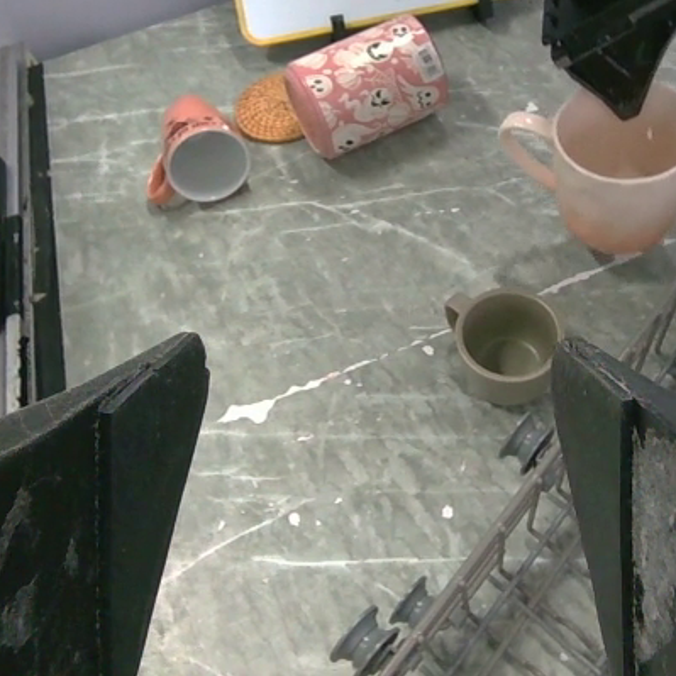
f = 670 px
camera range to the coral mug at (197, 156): 54.5 centimeters
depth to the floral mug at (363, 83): 53.0 centimeters
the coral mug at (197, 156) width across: 6.8 centimeters
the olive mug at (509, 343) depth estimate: 45.0 centimeters
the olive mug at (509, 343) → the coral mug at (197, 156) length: 29.5 centimeters
